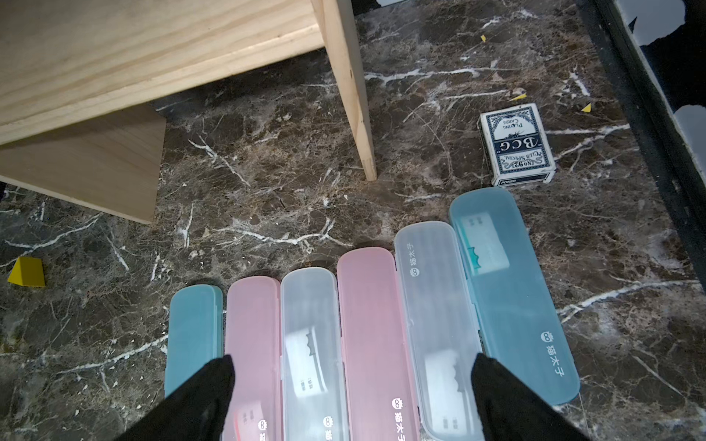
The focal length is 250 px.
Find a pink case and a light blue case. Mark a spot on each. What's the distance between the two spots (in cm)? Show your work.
Pink case: at (373, 342), depth: about 29.0 cm
Light blue case: at (520, 326), depth: about 26.1 cm
Gap across the image: about 15.5 cm
Depth gap = 29.0 - 26.1 = 2.9 cm
Distance = sqrt(gap across the image^2 + depth gap^2) = sqrt(15.5^2 + 2.9^2) = 15.8 cm
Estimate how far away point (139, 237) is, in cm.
42.2
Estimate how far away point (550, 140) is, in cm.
31.9
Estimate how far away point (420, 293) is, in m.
0.293
